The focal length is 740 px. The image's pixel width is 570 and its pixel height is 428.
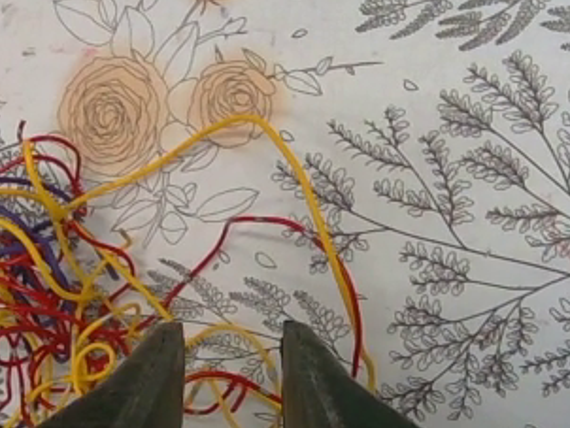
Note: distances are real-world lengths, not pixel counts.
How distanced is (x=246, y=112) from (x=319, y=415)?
0.140m

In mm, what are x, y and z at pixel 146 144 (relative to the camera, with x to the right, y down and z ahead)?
(-44, -22, 232)

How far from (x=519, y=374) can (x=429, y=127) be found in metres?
0.070

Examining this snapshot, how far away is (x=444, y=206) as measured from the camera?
0.671 ft

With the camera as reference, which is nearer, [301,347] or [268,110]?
[301,347]

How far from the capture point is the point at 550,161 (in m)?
0.197

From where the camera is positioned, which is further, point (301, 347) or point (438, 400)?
point (438, 400)

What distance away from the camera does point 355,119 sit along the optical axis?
0.697 feet

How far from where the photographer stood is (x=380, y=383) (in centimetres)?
20.8

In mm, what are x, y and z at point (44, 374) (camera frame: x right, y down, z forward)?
(-80, 53, 238)

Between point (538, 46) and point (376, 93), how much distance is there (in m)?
0.043

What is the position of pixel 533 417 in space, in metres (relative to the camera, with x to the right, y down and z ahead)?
(0.065, 0.054, 0.196)

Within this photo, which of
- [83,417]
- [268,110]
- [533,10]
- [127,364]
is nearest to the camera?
[83,417]

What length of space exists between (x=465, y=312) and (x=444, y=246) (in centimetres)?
1.9

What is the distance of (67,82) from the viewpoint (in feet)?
0.791

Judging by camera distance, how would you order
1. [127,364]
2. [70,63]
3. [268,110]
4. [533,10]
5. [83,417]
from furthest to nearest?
[70,63], [268,110], [533,10], [127,364], [83,417]

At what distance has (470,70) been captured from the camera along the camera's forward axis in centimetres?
20.4

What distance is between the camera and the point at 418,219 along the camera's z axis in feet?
0.677

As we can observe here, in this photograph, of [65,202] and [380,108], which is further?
[65,202]

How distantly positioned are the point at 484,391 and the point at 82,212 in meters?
0.133

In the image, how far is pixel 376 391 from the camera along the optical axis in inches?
8.19

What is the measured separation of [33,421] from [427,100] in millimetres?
162

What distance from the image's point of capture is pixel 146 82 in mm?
233
